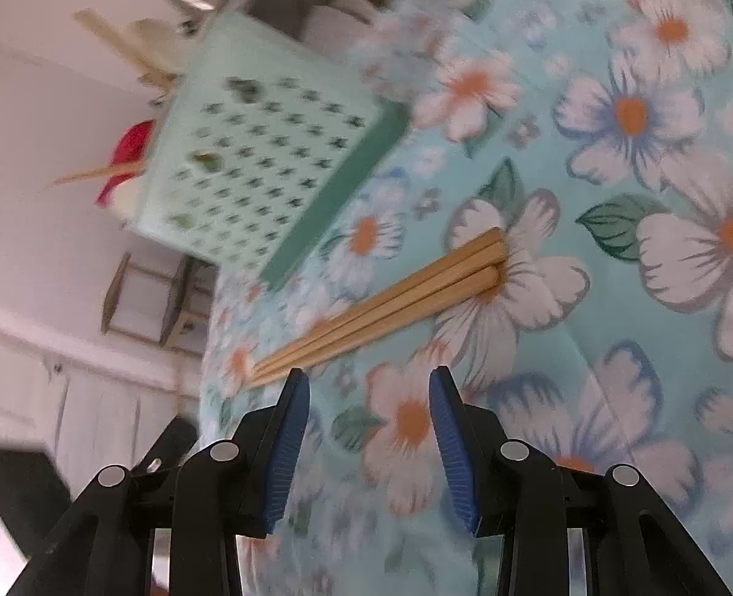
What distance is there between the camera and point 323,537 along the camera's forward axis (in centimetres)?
15.8

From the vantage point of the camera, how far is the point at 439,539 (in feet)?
0.369

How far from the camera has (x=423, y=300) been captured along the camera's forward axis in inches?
6.17

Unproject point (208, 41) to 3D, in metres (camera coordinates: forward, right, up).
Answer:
(0.162, -0.088, 0.142)

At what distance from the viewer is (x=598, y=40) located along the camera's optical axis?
120mm

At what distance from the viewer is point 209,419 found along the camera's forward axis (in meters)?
0.331

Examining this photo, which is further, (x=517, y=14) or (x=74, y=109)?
(x=74, y=109)

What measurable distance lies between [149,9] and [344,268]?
7.545 feet

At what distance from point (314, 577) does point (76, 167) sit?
222.4 cm

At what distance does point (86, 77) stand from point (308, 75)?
269.0 centimetres

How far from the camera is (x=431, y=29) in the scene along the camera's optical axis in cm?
22.8

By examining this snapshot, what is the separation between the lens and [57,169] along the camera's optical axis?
1.431 metres

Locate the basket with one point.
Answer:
[266,152]

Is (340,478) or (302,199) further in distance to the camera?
(302,199)

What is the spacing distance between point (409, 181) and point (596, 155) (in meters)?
0.099

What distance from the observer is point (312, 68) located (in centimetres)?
18.8

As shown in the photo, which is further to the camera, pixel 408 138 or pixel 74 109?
pixel 74 109

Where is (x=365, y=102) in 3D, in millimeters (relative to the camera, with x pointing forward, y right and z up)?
(208, -1, 117)
